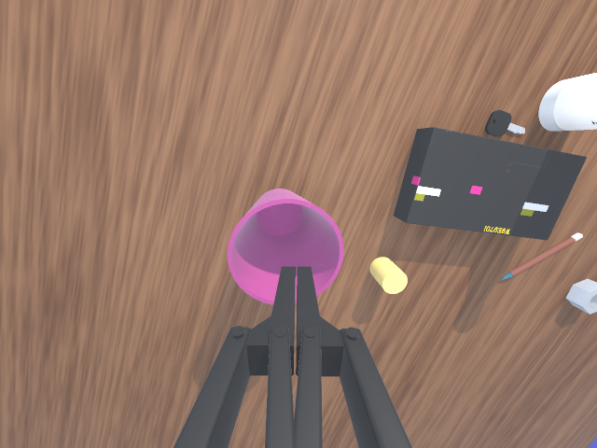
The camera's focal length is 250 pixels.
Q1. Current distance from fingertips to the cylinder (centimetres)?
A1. 16.7 centimetres

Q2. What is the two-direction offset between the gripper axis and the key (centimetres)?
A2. 21.8 centimetres to the right, 6.8 centimetres up

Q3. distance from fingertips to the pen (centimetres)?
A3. 36.8 centimetres

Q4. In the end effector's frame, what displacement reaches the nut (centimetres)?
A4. 38.9 centimetres to the right, 14.7 centimetres down, 15.5 centimetres forward

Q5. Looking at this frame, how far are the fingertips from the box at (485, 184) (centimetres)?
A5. 23.7 centimetres

